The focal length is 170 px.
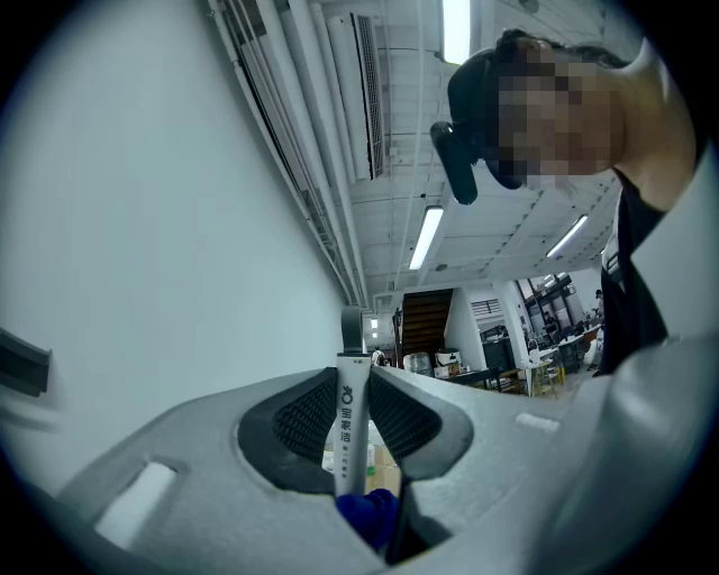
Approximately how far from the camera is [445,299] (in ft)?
13.089

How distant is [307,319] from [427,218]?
164.7cm

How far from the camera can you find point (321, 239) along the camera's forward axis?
2071 mm

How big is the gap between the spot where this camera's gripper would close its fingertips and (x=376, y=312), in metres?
4.346

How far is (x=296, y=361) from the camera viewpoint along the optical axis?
4.062 feet

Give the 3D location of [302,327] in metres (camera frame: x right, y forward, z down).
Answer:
(-0.455, 1.471, 0.382)

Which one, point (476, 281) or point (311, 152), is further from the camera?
point (476, 281)

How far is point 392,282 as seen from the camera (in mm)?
3660

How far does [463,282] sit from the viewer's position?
3.459m

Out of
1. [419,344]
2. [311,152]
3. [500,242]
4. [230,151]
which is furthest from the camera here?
[419,344]

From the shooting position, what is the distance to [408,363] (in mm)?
3829

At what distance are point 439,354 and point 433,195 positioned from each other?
3512mm

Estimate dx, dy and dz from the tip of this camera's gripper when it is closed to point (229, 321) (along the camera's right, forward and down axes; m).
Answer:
(-0.569, 0.556, 0.114)

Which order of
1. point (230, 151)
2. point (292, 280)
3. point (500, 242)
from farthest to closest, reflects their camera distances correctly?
1. point (500, 242)
2. point (292, 280)
3. point (230, 151)

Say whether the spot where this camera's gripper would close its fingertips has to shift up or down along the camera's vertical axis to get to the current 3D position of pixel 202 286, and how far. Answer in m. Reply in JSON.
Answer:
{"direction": "up", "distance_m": 0.046}

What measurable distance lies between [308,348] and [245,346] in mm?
833

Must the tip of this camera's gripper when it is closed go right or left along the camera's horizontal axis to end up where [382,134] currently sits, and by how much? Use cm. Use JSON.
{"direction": "right", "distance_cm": 22.9}

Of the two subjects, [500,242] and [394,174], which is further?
[500,242]

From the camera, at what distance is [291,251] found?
142.9cm

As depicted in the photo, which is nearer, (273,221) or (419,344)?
(273,221)

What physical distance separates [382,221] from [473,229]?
1.525 m

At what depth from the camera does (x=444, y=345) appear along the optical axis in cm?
428.5

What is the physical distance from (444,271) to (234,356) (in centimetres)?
372.0

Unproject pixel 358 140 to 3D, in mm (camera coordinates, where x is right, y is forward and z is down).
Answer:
(44, 1119, -1153)

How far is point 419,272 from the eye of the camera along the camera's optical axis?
3200mm

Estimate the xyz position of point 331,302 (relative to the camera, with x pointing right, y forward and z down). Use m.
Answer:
(-0.340, 2.666, 0.280)

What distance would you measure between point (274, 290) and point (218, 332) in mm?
537
